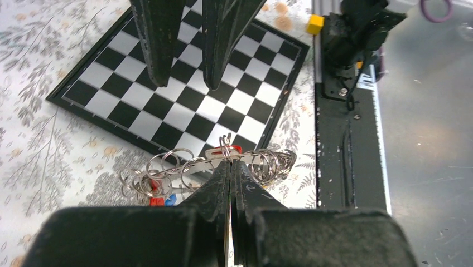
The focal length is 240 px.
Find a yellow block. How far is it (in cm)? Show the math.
Location: (315, 21)
Opposite edges: (311, 33), (319, 16)
Size in pixels = √((319 - 311)² + (33 - 16)²) = 19 px
True size ≈ 3.6 cm
Distance from the camera = focal length × true size / size in pixels = 240 × 3.6 / 19 = 45.5 cm
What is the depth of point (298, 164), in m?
0.40
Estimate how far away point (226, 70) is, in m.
0.41
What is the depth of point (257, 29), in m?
0.45
